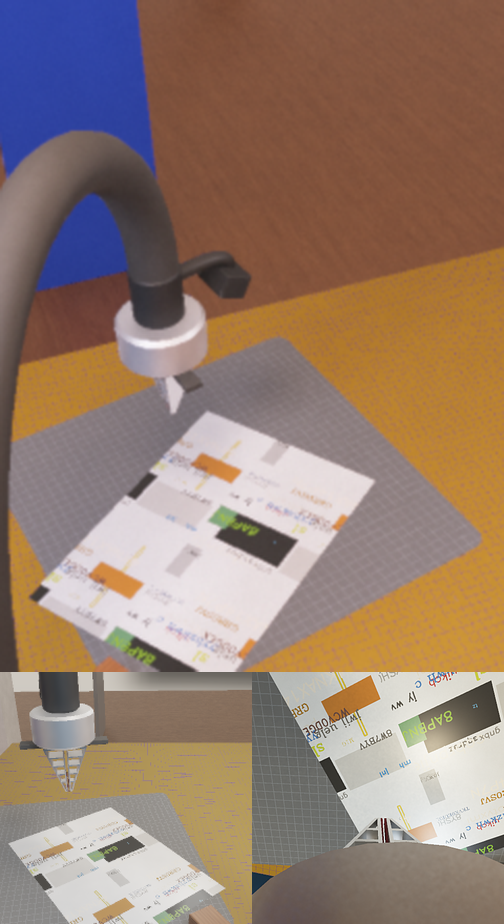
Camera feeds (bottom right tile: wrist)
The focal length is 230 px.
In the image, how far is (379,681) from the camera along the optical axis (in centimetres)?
22.0

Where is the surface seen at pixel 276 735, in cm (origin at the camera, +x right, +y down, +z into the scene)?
(-10.6, -6.5, 23.9)

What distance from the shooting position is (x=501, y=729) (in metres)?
0.239

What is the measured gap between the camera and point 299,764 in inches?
9.90

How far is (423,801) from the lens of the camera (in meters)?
0.270

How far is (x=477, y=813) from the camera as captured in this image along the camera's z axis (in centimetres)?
27.7

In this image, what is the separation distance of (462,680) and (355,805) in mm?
164

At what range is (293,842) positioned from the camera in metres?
0.292

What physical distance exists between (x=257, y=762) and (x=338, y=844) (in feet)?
0.439

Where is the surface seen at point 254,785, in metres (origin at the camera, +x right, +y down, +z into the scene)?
(-0.142, -0.014, 0.261)

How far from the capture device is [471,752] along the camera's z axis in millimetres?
248

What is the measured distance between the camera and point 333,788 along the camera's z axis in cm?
26.3

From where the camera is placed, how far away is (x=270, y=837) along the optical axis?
28.9cm

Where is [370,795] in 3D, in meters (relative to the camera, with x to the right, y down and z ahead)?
(-0.009, -0.003, 0.267)
